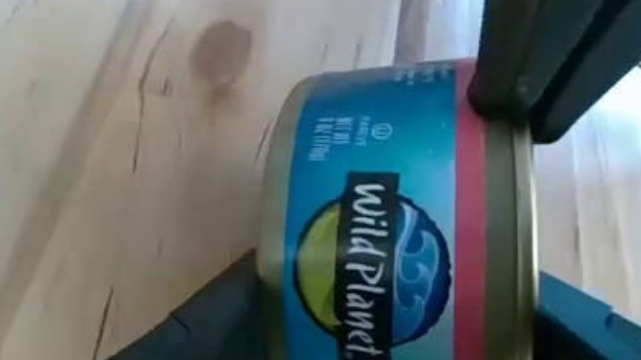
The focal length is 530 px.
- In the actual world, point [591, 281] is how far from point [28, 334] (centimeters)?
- approx 23.9 cm
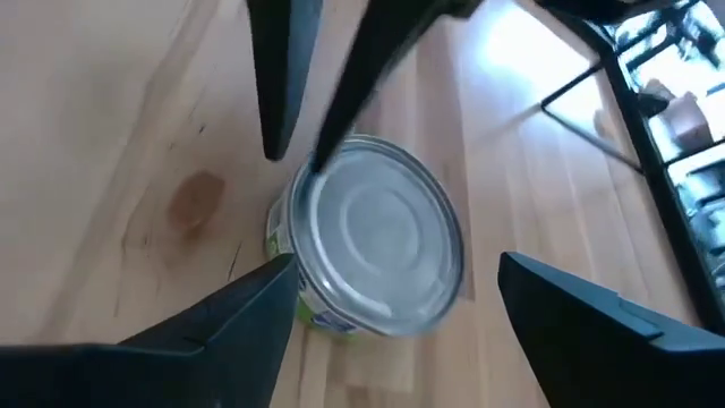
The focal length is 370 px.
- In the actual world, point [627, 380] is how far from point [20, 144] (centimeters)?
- approx 17.9 cm
